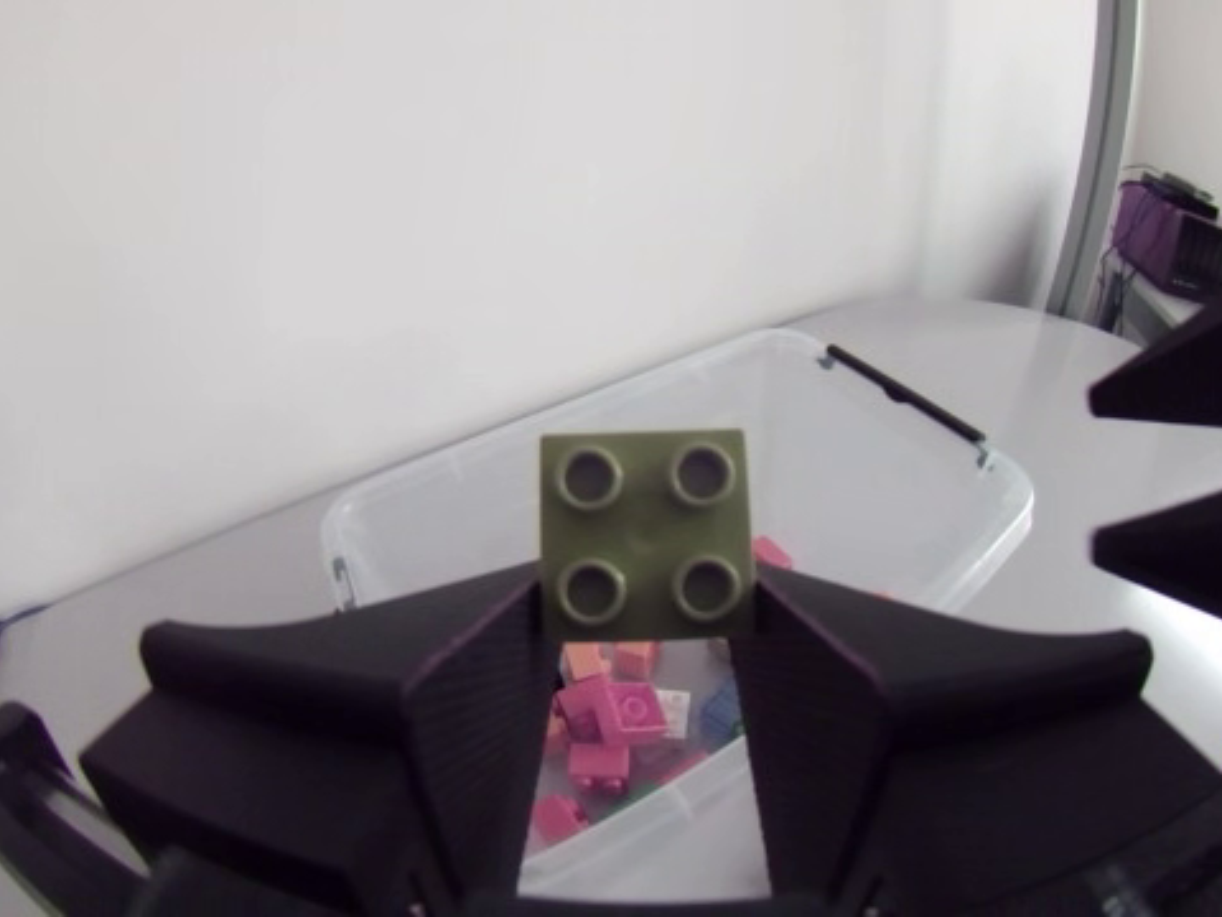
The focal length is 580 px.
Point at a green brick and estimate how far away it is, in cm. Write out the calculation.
Pixel: (645, 492)
Opposite edges: (540, 538), (748, 533)
Apparent size = √((748 − 540)² + (538 − 533)²) = 208 px
Real size ≈ 2.8 cm
Depth = focal length × real size / apparent size = 580 × 2.8 / 208 = 7.8 cm
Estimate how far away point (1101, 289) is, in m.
1.122
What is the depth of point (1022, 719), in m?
0.039
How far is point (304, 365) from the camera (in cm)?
44.0
